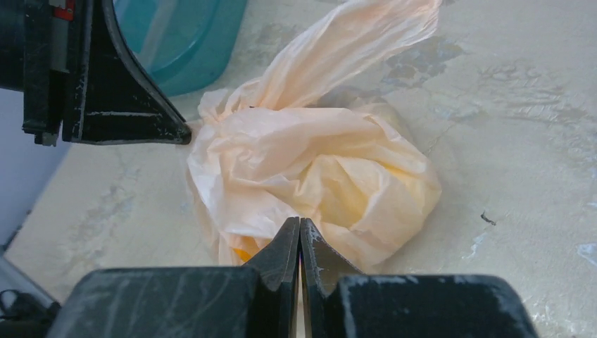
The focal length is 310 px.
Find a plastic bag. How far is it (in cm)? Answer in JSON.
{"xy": [286, 160], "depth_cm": 20.2}
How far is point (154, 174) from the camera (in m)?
0.446
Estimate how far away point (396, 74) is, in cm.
35.2
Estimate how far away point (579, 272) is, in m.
0.223
